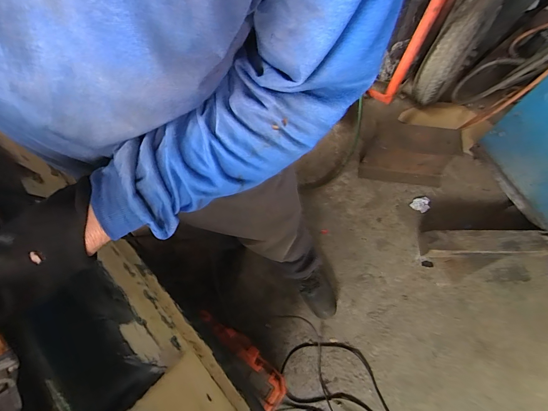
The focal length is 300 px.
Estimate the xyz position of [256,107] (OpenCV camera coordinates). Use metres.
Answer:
(-0.014, -0.080, 0.246)

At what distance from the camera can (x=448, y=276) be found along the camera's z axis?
44.83 inches

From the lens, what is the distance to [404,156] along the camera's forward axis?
1099 millimetres

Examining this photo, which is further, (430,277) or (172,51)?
(430,277)

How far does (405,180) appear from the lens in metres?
1.33

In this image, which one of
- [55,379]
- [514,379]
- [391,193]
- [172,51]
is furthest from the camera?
[391,193]

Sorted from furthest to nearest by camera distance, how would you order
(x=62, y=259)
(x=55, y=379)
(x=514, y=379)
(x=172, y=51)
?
(x=514, y=379)
(x=55, y=379)
(x=62, y=259)
(x=172, y=51)

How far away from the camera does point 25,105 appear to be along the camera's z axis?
0.23 metres

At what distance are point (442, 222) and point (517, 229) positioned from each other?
23.7 cm

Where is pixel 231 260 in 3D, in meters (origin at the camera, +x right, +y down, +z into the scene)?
(-0.172, 0.224, 1.230)

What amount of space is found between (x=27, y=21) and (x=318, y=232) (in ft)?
3.90

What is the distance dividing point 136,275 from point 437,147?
111.8 cm

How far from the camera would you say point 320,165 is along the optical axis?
1.47 metres

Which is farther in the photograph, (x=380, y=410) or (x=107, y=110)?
(x=380, y=410)

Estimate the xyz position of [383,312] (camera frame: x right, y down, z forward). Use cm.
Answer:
(40.4, 39.7, 112.2)

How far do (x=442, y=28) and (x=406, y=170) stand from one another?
0.57m

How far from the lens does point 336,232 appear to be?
1275mm

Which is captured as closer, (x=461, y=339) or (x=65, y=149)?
(x=65, y=149)

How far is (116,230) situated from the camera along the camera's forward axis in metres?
0.27

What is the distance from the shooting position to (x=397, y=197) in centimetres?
131.2

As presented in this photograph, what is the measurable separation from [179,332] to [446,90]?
5.029 feet

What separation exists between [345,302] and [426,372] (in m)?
0.34

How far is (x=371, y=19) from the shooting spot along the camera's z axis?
199 mm
